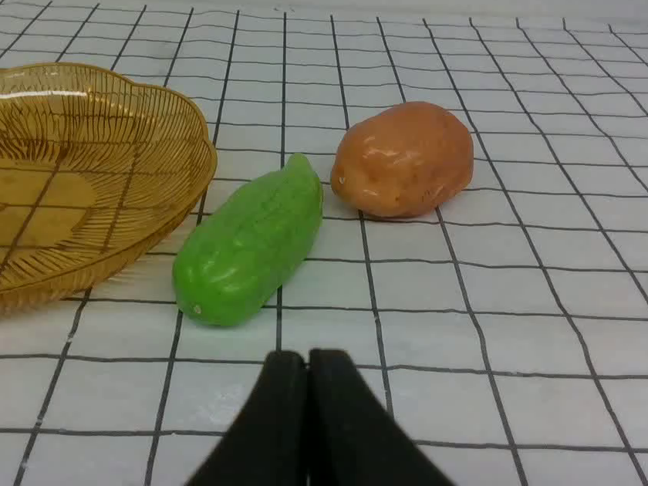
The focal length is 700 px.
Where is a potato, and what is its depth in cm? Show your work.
Pixel: (402, 170)
Edges: (337, 195), (468, 131)
Apparent size = √((468 − 337)² + (195 − 131)²) = 146 px
Real size ≈ 8.6 cm
Distance from the camera = focal length × real size ÷ apparent size = 700 × 8.6 ÷ 146 = 41.2 cm
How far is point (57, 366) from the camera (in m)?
0.311
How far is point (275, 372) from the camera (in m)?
0.105
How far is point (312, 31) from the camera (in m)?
0.684
